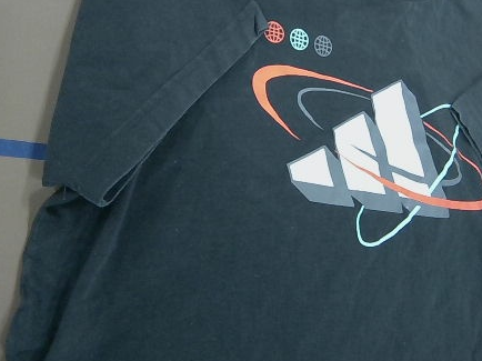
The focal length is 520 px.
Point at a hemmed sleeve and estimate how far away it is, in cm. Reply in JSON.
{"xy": [164, 22], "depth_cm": 36.2}
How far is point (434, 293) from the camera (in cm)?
43.3
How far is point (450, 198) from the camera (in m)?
0.46
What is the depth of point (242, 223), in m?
0.37
